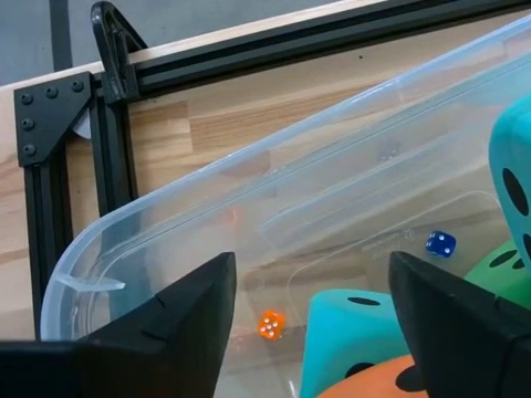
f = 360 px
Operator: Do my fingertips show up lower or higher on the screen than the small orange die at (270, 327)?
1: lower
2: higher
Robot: 2
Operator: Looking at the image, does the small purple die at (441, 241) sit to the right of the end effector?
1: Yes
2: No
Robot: 1
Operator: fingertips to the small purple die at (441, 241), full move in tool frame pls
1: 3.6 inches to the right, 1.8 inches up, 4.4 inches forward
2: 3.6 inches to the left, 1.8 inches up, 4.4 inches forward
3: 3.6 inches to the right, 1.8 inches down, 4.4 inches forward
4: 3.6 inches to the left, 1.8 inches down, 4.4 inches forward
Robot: 3
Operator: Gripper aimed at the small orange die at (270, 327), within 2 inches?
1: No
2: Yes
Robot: 1
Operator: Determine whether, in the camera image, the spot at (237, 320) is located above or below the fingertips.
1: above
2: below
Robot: 2
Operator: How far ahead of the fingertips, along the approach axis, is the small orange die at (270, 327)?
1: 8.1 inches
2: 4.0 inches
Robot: 2
